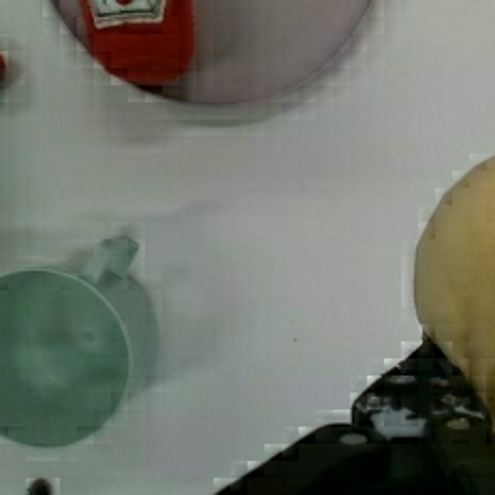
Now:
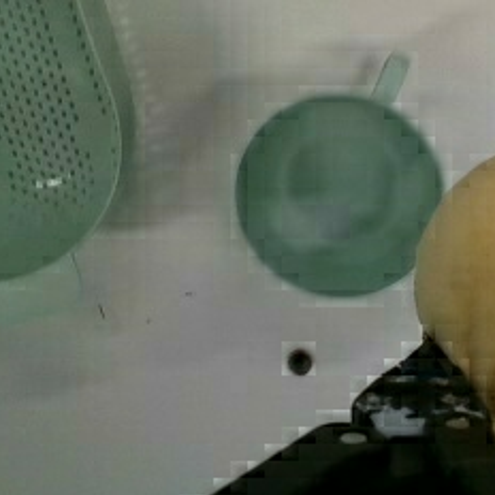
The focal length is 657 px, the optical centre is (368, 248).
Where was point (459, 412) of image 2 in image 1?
on the gripper
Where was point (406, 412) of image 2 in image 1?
on the gripper
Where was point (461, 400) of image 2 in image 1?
on the gripper
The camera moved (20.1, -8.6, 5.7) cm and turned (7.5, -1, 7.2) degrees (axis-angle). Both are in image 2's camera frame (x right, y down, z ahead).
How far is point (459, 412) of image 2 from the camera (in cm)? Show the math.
In image 1: it moves with the camera, so can't triangulate
Depth ~ 11.8 cm
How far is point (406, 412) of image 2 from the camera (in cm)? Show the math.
In image 1: it moves with the camera, so can't triangulate
Depth ~ 11.9 cm
